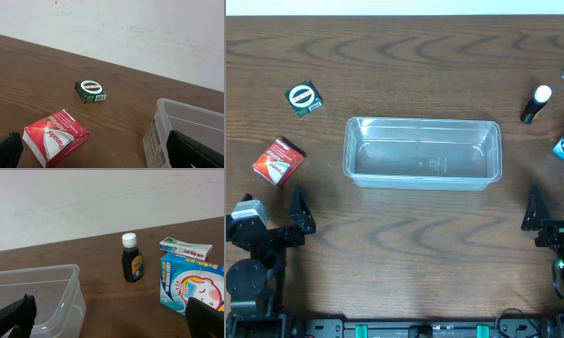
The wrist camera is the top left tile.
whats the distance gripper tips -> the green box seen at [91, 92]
~28.0 centimetres
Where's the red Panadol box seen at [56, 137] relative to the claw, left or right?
Left
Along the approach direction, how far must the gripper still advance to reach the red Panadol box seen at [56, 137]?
~10.5 centimetres
